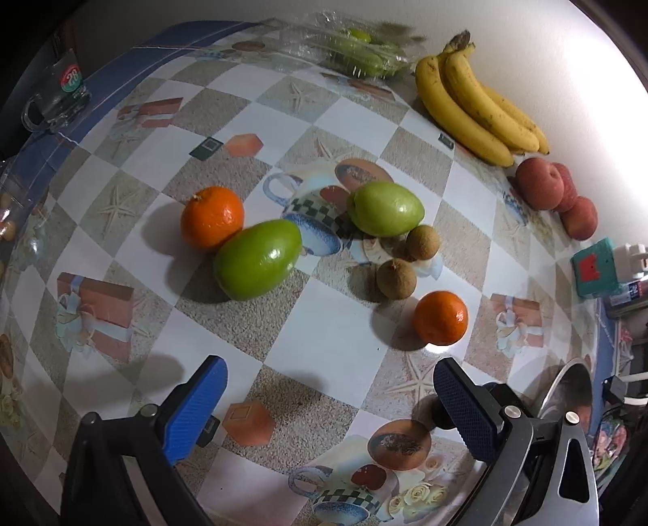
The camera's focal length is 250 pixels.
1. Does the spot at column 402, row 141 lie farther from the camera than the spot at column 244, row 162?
yes
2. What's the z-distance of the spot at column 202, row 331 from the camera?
13.7 centimetres
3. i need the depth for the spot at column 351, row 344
15.5 centimetres
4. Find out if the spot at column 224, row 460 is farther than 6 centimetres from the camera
yes
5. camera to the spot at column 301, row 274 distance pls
16.0 centimetres
